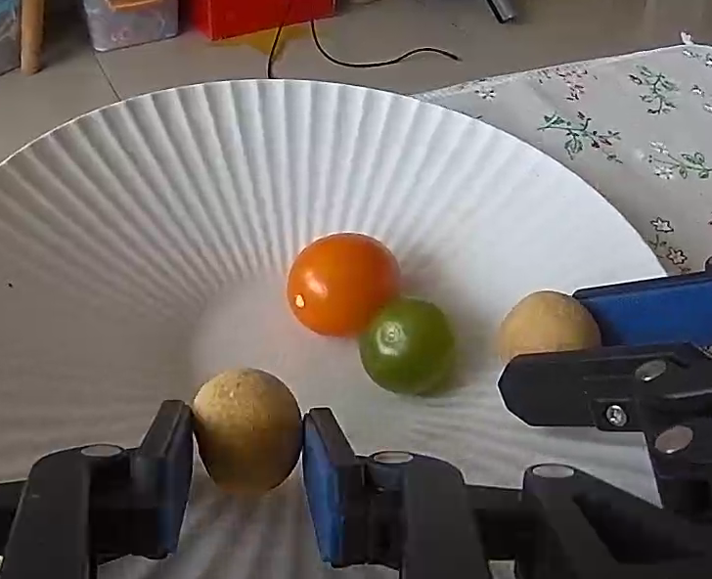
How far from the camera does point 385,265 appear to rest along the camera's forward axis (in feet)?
0.692

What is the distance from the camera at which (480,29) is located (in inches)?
45.89

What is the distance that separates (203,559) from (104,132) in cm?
14.9

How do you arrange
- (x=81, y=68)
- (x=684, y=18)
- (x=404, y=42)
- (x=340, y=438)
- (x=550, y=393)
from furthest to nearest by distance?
(x=684, y=18) → (x=404, y=42) → (x=81, y=68) → (x=550, y=393) → (x=340, y=438)

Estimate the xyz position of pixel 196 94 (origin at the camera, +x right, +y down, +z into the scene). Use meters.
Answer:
(-0.056, -0.069, 0.246)

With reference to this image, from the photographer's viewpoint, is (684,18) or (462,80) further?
(684,18)

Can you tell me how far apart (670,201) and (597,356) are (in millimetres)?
175

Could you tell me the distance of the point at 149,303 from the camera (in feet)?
0.675

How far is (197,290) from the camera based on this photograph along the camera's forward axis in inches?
8.56

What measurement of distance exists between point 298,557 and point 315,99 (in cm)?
17.0

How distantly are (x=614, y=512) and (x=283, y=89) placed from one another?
205mm

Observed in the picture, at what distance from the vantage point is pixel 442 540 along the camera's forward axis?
0.086 meters

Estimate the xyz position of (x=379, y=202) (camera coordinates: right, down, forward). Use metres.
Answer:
(0.008, -0.029, 0.248)

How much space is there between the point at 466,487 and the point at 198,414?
0.070 m

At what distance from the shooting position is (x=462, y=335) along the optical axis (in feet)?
0.721

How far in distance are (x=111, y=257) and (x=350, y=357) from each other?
0.076 meters

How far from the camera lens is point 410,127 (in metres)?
0.258

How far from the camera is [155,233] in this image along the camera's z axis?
0.220 metres

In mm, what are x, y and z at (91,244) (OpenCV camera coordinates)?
(-78, -13, 205)

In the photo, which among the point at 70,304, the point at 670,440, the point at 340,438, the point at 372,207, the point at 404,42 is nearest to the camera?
the point at 670,440

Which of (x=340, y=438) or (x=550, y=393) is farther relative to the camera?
(x=550, y=393)

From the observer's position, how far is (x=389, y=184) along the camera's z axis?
0.250 m

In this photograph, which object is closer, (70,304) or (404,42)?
(70,304)
